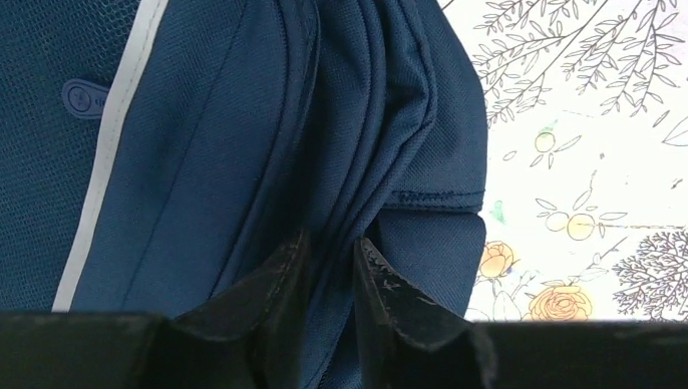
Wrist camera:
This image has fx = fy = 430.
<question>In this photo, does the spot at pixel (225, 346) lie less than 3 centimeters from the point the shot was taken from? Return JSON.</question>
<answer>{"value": false}</answer>
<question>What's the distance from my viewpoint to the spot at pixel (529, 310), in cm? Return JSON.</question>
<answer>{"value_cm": 20.8}</answer>
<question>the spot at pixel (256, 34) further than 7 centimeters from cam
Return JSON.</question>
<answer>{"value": true}</answer>
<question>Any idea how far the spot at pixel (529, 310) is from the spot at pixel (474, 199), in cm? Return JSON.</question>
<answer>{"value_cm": 8.1}</answer>
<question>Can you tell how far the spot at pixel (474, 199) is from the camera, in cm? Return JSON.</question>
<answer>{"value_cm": 16.1}</answer>
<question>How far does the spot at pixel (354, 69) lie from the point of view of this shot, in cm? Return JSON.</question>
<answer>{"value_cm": 13.2}</answer>
